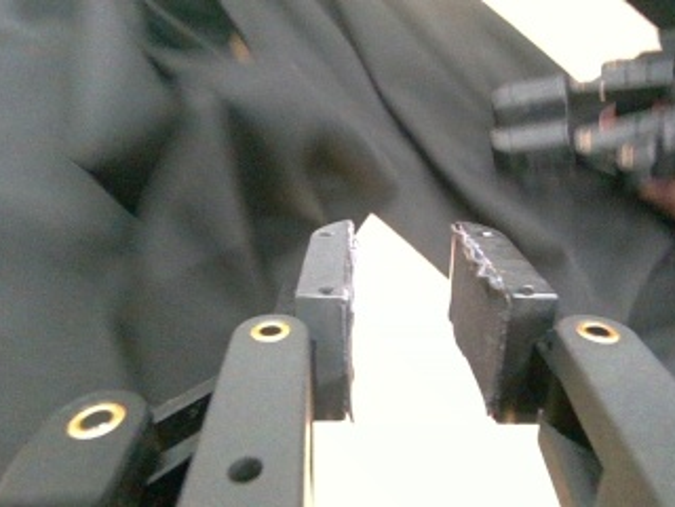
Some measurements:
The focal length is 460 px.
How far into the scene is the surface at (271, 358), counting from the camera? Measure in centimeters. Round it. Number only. 7
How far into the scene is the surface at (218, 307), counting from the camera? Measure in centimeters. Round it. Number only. 18
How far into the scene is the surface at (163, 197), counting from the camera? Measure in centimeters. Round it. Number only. 20
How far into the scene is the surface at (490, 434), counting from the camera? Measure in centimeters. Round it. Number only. 19
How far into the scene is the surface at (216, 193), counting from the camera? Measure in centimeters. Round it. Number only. 21
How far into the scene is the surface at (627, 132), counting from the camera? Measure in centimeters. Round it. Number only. 21
